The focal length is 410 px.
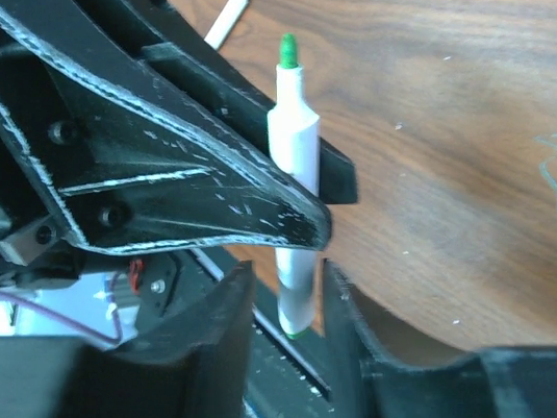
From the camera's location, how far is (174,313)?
0.419 meters

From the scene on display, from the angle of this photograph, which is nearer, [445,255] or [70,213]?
[70,213]

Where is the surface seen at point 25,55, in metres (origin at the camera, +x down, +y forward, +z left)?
(-0.038, 0.104, 0.063)

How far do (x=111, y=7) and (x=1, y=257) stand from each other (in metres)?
0.319

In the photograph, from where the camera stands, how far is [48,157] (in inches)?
4.45

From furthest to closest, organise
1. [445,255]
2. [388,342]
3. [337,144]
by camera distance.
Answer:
1. [337,144]
2. [445,255]
3. [388,342]

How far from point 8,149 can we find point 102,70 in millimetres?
44

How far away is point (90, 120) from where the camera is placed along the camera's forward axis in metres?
0.114

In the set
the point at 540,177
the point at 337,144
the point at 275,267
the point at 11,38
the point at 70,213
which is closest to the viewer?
the point at 11,38

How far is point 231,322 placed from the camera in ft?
0.293

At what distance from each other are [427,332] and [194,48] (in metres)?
0.205

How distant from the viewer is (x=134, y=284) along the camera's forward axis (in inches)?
18.25

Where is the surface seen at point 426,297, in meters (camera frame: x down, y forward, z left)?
(0.053, 0.241, -0.089)

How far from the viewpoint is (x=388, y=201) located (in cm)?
26.0

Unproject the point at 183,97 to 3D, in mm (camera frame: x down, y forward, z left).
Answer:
(-28, 105, 24)

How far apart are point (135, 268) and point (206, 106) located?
1.247ft

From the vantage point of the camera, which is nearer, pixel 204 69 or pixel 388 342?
pixel 388 342

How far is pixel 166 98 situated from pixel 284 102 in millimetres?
30

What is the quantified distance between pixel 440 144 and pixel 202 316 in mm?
193

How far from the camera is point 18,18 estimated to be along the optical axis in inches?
3.63

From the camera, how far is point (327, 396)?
0.291 meters

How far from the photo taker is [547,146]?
0.199 m

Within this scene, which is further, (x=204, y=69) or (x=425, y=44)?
(x=425, y=44)
